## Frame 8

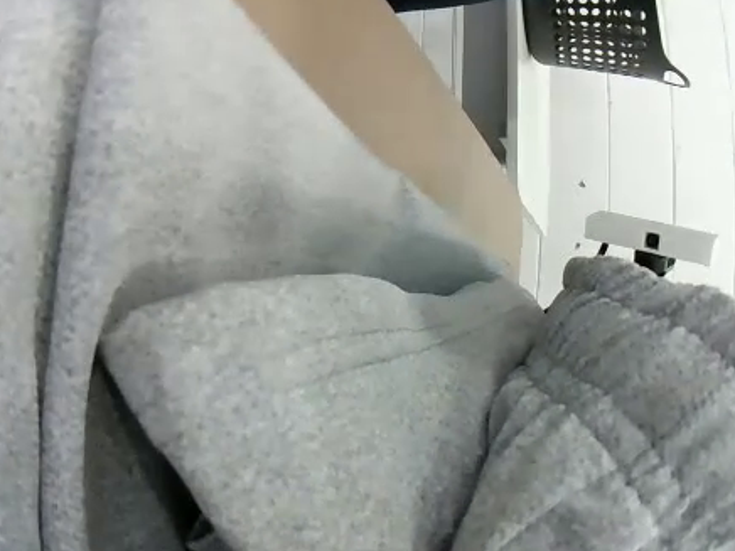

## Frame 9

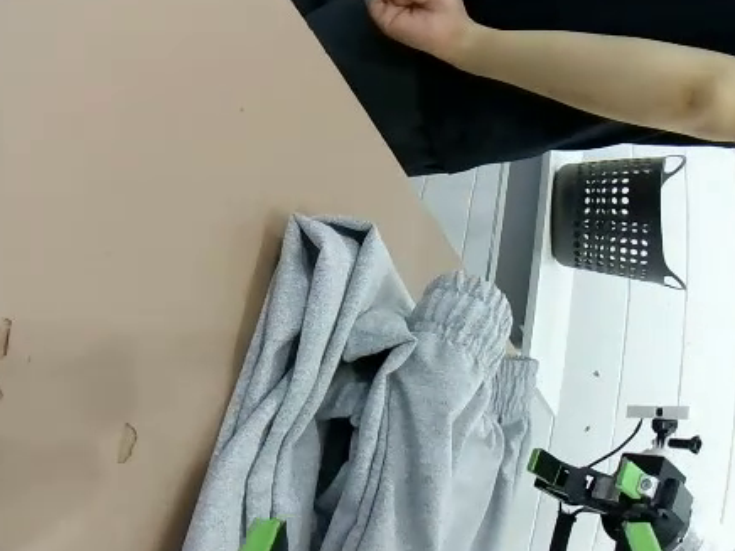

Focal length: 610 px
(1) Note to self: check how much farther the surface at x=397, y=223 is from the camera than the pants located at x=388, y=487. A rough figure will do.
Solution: Around 12 cm
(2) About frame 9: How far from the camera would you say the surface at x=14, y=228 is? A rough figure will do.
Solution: Around 14 cm
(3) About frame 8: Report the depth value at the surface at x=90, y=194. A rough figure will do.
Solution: Around 8 cm
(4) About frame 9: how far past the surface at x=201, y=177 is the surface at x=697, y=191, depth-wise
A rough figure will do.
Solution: Around 160 cm
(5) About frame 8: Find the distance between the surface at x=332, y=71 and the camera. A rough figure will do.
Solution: Around 21 cm
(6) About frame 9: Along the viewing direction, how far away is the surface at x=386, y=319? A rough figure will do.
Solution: Around 26 cm
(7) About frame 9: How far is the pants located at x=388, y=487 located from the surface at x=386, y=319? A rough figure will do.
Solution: Around 7 cm
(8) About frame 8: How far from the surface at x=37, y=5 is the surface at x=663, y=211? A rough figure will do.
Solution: Around 172 cm
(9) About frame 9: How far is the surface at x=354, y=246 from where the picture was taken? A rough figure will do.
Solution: Around 26 cm
